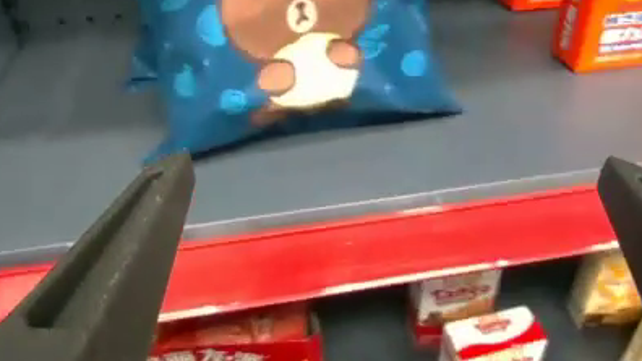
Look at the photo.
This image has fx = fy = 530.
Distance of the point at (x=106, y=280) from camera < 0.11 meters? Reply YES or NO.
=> YES
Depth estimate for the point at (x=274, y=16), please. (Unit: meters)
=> Approximately 0.312 meters
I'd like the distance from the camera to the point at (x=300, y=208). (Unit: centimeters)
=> Approximately 29.2 centimeters
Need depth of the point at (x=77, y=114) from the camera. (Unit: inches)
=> Approximately 15.6 inches
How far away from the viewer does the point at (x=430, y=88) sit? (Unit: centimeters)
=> Approximately 33.8 centimeters
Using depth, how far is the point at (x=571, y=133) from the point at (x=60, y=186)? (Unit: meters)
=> Approximately 0.317 meters
